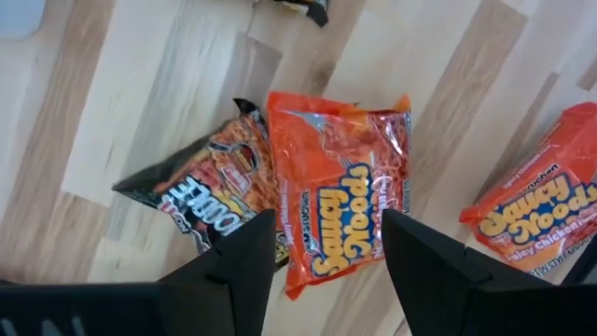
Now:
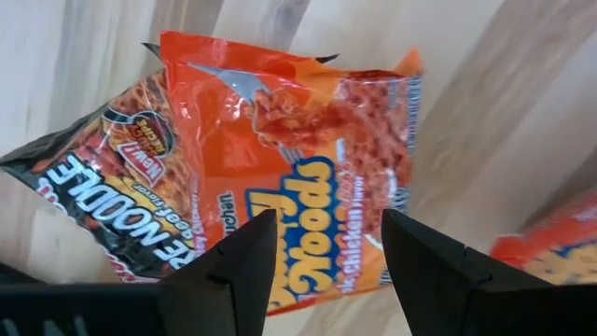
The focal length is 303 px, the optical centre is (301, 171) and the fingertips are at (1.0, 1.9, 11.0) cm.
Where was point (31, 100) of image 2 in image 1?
[114, 143]
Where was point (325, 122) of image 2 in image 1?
[363, 142]
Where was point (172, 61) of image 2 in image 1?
[273, 109]
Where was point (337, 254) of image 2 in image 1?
[373, 227]
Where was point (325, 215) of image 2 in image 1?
[365, 201]
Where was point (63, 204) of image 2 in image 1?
[182, 213]
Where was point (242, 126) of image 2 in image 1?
[316, 147]
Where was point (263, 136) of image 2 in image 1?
[328, 152]
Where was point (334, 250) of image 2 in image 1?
[371, 225]
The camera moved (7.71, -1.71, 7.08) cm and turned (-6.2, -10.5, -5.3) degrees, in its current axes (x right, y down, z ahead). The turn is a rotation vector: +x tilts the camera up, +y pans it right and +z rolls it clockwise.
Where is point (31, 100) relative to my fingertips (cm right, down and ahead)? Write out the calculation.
Same point in image 1: (114, 143)
Lens distortion: small
With the camera's turn undone = (114, 143) rotated by (6.2, 10.5, 5.3) degrees = (186, 100)
Disparity in x = 186 − 31 = 155 px
Pixels from centre = 186 − 301 = -115 px
Depth = (focal length × move right − pixels from centre × move ahead) ÷ disparity = (303 × 7.71 − (-115) × 7.08) ÷ 155 = (2336.13 − (-814.2)) ÷ 155 = 3150.33 ÷ 155 = 20.3 cm
Right of the camera ≈ -18.4 cm
Down from the camera ≈ -4.8 cm
From the fingertips = (right, down, depth) − fingertips = (-18.4, -4.8, 20.3) − (1.0, 1.9, 11.0) = (-19.4, -6.7, 9.3) cm
Between the fingers? no
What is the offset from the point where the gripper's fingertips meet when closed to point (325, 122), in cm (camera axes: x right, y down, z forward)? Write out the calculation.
Same point in image 1: (363, 142)
Lens distortion: small
With the camera's turn undone = (363, 142) rotated by (6.2, 10.5, 5.3) degrees = (430, 115)
Disparity in x = 430 − 325 = 105 px
Pixels from centre = 430 − 301 = 129 px
Depth = (focal length × move right − pixels from centre × move ahead) ÷ disparity = (303 × 7.71 − 129 × 7.08) ÷ 105 = (2336.13 − 913.32) ÷ 105 = 1422.81 ÷ 105 = 13.6 cm
Right of the camera = (x − centre x) × depth ÷ focal length = (325 − 301) × 13.6 ÷ 303 = 1.1 cm
Down from the camera = (y − centre y) × depth ÷ focal length = (122 − 171) × 13.6 ÷ 303 = -2.2 cm
From the fingertips = (right, down, depth) − fingertips = (1.1, -2.2, 13.6) − (1.0, 1.9, 11.0) = (0.1, -4.1, 2.6) cm
Between the fingers? no
